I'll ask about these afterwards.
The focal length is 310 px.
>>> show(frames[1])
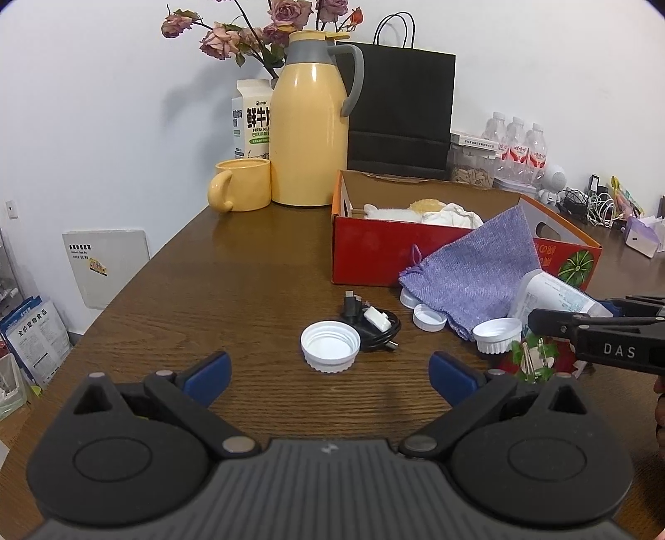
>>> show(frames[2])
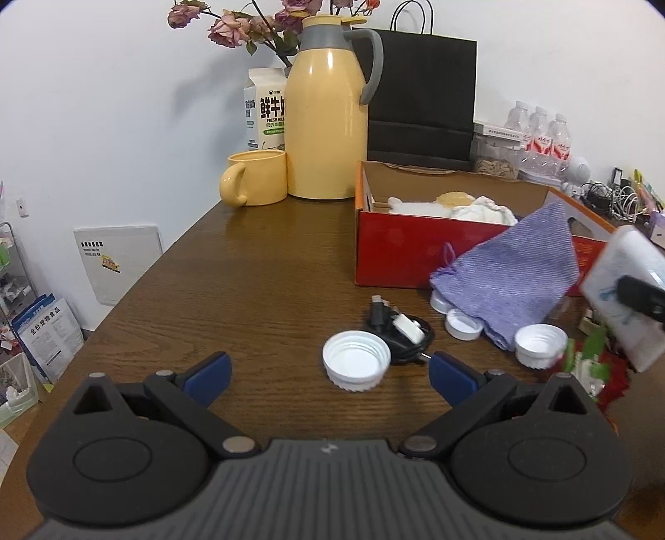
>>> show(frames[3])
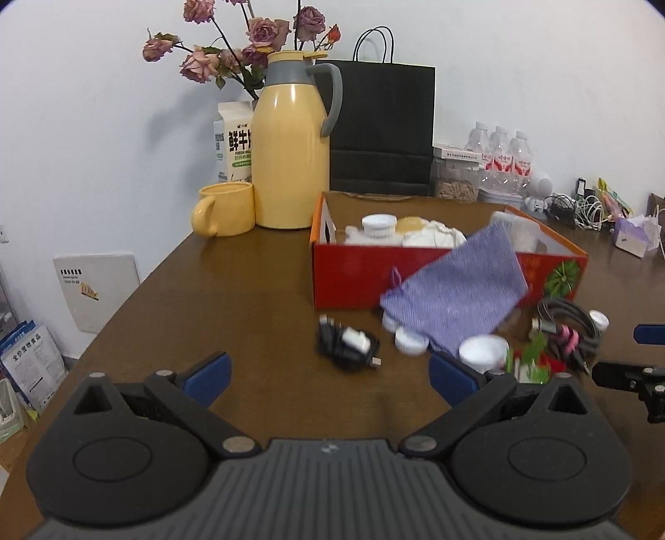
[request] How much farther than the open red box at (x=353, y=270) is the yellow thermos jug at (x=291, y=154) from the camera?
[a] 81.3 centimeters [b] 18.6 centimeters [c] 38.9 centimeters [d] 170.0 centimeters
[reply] b
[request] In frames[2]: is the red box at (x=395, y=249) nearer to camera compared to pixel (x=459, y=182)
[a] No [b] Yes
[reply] b
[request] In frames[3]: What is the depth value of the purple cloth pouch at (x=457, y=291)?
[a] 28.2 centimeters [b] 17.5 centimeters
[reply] a
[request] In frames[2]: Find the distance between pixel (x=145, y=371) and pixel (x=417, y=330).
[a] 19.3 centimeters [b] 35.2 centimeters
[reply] a
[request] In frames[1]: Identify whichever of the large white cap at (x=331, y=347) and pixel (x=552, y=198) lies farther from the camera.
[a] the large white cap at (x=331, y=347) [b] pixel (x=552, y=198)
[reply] b
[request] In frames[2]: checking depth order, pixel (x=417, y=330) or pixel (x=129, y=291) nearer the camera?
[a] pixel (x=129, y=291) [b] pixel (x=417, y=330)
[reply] b
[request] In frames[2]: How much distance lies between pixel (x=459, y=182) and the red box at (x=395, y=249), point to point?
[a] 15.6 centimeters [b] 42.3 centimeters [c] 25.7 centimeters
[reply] c
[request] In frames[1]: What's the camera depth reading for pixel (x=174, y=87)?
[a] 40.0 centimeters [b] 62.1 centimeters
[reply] b
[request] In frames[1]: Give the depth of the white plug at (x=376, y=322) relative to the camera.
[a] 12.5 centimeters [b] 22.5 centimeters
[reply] b
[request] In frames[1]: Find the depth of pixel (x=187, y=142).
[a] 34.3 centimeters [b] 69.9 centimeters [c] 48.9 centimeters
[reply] b
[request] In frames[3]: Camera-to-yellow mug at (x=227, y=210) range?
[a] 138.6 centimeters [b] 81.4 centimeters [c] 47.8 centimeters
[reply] c
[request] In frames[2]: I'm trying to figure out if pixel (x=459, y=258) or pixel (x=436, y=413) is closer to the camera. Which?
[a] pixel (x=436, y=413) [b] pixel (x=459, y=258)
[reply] a
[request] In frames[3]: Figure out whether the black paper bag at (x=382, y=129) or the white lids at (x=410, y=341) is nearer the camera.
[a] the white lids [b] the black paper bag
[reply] a
